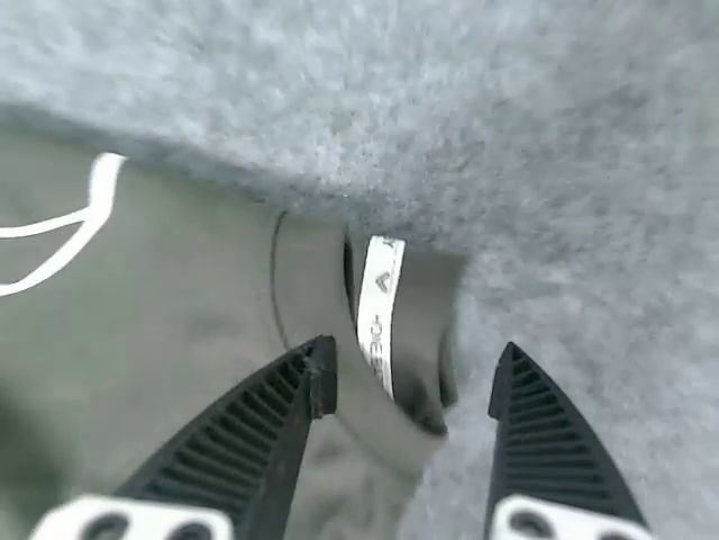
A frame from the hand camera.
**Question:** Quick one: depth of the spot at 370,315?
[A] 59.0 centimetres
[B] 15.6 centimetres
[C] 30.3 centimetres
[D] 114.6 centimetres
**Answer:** [B]

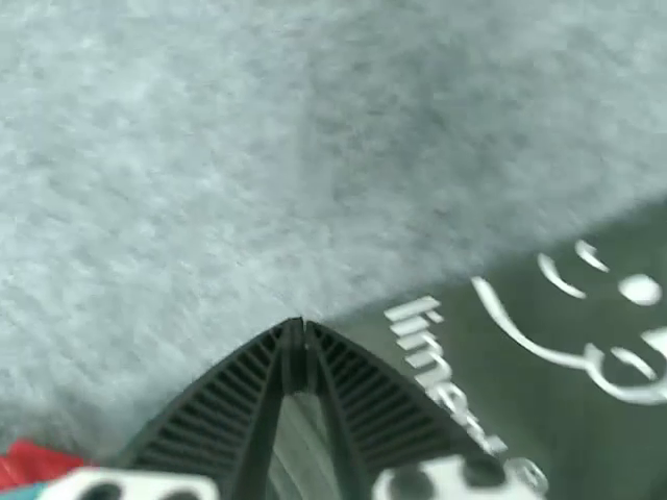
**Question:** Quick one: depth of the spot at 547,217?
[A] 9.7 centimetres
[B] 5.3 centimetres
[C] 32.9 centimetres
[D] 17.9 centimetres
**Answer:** [D]

